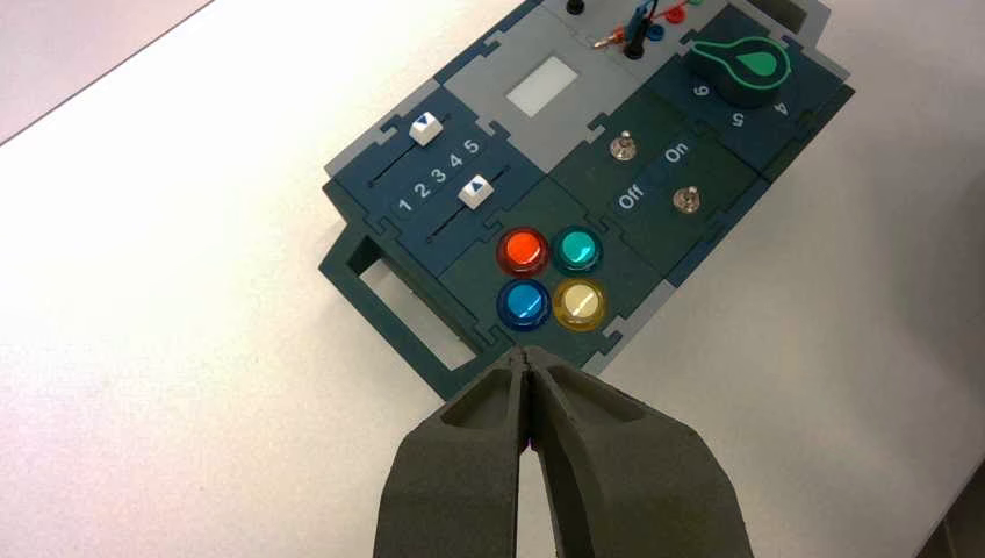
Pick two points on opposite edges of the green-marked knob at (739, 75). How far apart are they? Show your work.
Real span: about 4.4 cm
Opposite edges: (737, 40), (742, 107)
Apparent span = sqrt((742 - 737)^2 + (107 - 40)^2) = 67 px
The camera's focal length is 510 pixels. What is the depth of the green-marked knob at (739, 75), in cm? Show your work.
Depth = focal length * real span / apparent span = 510 * 4.4 / 67 = 33.5 cm
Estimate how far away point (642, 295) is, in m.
0.306
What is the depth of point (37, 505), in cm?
35.5
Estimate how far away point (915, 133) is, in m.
0.433
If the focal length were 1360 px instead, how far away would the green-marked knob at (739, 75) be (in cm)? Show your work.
Depth = focal length * real span / apparent span = 1360 * 4.4 / 67 = 89.3 cm
